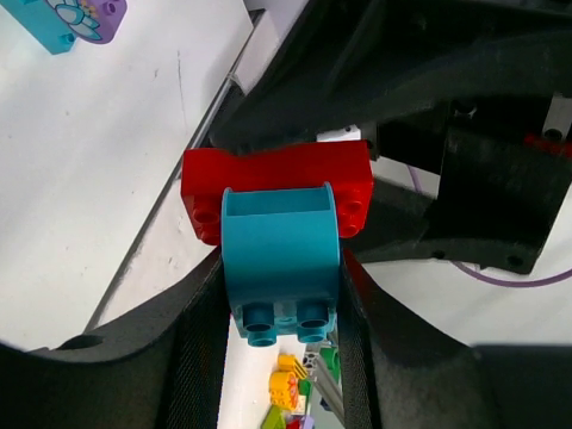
In camera coordinates, the surface at [472, 88] has a depth of 13.7 cm.
How much farther the surface at [567, 299] is than the surface at [322, 188] from the camera: 120.0 cm.
Measured in 3D, the distance from the surface at [567, 299] to the surface at [31, 212] is 143.3 cm.
The distance of the surface at [472, 88] from the surface at [322, 188] is about 5.4 cm.
In camera coordinates, the surface at [274, 327] has a depth of 14.9 cm.
In camera coordinates, the surface at [49, 181] has a depth of 38.9 cm.
